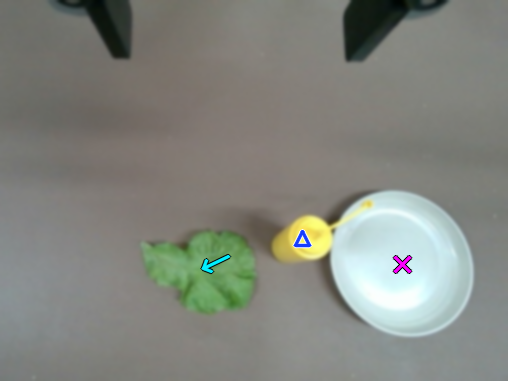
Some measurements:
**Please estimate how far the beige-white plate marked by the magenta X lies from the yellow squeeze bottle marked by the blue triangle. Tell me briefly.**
About 23.1cm.

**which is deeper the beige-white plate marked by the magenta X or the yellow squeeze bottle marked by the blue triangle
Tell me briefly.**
the beige-white plate

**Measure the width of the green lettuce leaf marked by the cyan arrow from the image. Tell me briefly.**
roughly 14.3cm

